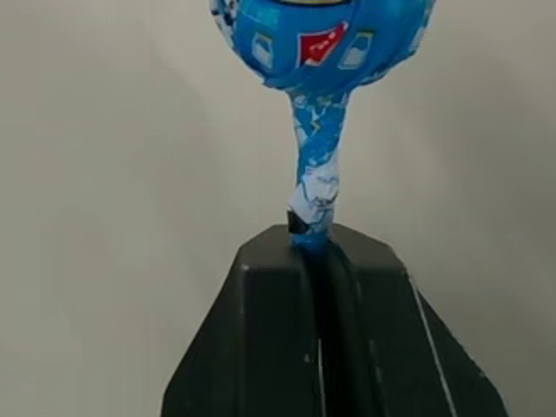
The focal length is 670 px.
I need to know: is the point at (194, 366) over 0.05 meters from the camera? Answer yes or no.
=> yes
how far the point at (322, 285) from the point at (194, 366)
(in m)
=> approximately 0.020 meters
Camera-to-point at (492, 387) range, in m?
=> approximately 0.066 meters
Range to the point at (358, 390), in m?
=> approximately 0.065 meters
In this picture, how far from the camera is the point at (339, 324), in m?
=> approximately 0.072 meters
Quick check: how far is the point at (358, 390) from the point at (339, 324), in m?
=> approximately 0.009 meters
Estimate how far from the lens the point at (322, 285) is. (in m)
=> approximately 0.080 meters
